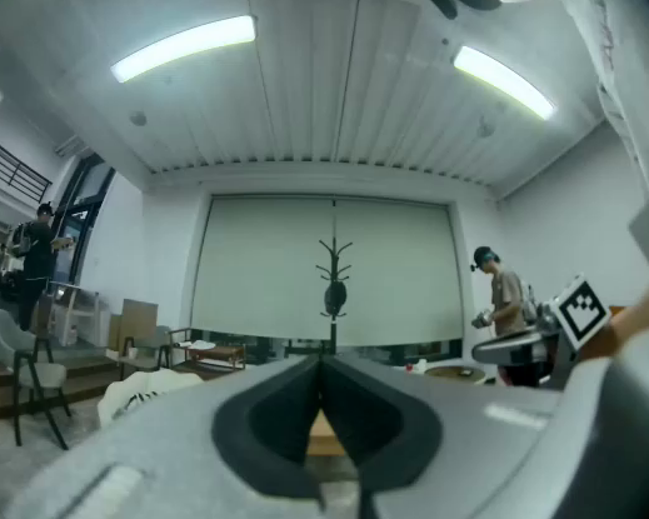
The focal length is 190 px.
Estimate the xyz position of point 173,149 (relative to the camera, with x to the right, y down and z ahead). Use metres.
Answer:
(-1.830, -1.364, 1.707)

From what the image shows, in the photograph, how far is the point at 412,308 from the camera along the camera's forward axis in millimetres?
2102

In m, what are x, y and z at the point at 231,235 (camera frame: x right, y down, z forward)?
(-1.143, -0.298, 2.163)

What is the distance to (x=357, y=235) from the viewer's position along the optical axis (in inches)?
89.56

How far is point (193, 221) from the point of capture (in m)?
1.963

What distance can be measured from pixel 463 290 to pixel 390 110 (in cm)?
226.0

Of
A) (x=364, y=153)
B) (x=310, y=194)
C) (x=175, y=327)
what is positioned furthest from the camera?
(x=310, y=194)

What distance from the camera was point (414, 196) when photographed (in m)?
2.383

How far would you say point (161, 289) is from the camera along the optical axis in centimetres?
173.9

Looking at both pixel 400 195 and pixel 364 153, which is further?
pixel 400 195

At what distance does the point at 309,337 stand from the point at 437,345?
1762mm

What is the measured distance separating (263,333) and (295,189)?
1790 mm

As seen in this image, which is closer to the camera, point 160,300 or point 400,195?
point 160,300

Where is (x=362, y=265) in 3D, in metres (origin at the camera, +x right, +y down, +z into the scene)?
(0.439, 0.072, 2.184)

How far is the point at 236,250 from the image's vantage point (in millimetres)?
2123

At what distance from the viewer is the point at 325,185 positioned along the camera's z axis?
225.0cm

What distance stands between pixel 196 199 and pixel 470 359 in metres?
3.990

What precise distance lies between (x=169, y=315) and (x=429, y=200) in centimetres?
360.2

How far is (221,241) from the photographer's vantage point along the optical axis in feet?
7.006

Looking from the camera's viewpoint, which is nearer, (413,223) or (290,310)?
(290,310)

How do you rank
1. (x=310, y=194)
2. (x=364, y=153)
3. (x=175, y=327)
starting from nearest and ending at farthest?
(x=175, y=327), (x=364, y=153), (x=310, y=194)

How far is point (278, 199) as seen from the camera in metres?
2.322

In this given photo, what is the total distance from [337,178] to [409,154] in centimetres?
94.2
